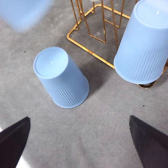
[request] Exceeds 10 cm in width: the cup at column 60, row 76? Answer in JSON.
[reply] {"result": false}
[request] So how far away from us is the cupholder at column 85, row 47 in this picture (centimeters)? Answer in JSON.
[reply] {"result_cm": 36.4}
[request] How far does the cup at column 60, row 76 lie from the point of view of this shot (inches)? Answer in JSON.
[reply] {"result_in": 8.9}
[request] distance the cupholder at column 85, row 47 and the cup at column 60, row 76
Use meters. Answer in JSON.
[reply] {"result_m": 0.161}
